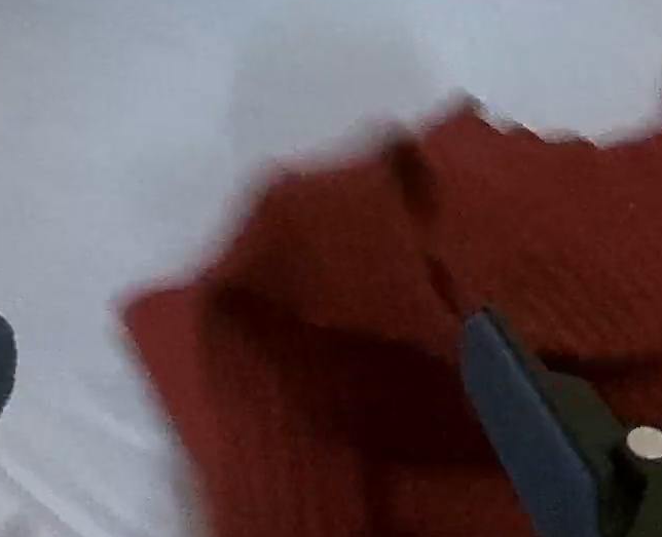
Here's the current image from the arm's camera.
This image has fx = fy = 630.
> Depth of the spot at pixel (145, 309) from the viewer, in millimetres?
Maybe 238 mm.
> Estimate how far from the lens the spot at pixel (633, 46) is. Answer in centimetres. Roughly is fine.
The camera is 35 cm from the spot at pixel (633, 46).
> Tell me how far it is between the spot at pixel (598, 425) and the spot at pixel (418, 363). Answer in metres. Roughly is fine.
It's about 0.12 m.
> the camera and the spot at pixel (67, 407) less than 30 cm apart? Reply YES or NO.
YES
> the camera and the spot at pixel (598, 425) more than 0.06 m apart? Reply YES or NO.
YES
